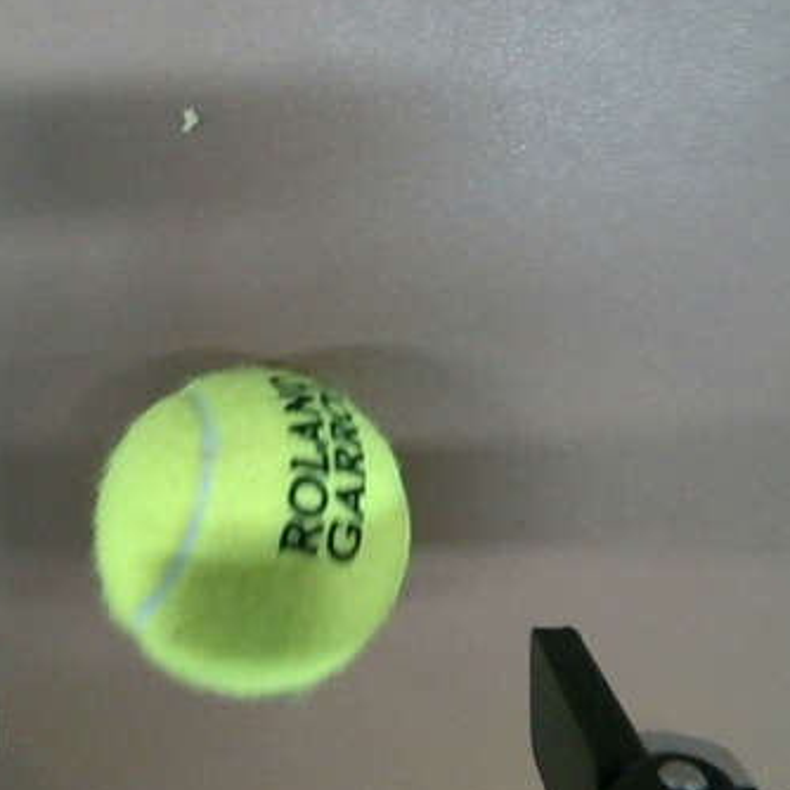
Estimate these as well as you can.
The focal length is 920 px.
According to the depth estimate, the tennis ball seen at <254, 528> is 16.7cm from the camera.
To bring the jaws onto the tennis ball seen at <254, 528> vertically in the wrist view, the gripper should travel 2.0cm up.
